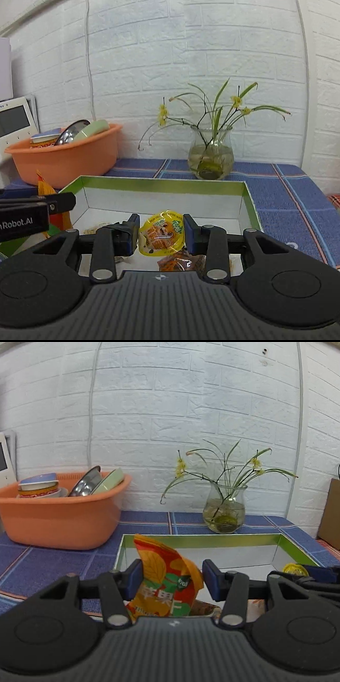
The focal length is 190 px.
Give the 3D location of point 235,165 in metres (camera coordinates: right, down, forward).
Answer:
(0.181, -0.013, 0.522)

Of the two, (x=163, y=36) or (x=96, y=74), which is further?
(x=96, y=74)

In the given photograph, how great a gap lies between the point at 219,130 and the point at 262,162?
220mm

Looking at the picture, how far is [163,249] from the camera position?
4.74 inches

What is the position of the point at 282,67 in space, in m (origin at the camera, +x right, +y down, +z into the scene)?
(0.311, -0.277, 0.414)

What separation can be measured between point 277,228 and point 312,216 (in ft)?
0.293

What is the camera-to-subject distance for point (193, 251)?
9.2 cm

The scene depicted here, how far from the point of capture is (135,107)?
55.7cm

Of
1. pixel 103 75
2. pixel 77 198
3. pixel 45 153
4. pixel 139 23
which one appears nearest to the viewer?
pixel 77 198

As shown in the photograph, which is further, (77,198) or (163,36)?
(163,36)

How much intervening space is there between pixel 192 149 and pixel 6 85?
750 millimetres

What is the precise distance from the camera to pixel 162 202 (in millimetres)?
309

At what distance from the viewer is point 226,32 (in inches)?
16.27

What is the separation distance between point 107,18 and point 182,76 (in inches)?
12.54

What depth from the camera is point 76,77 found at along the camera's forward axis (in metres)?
0.555

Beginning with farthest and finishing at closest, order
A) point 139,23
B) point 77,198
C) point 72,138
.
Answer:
1. point 139,23
2. point 72,138
3. point 77,198

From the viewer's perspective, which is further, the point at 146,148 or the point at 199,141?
the point at 146,148

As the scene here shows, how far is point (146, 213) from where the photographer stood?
32.3cm

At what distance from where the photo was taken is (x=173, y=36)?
1.472 feet

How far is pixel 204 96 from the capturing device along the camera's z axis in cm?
50.1

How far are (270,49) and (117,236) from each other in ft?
1.849

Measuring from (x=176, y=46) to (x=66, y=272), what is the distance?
0.557 metres

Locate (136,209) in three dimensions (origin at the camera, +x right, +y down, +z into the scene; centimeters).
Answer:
(-5.7, 6.6, 32.3)
